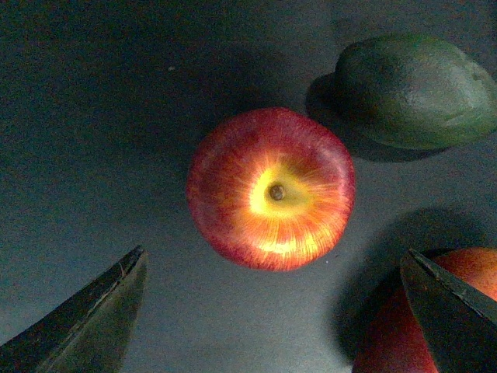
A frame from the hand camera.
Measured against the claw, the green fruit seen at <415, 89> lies right.
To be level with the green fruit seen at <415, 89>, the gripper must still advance 79 millimetres.
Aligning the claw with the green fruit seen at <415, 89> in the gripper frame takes 74 millimetres to the right and 37 millimetres up.
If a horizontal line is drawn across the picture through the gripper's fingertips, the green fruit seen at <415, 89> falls above it.
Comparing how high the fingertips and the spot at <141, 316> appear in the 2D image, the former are higher.
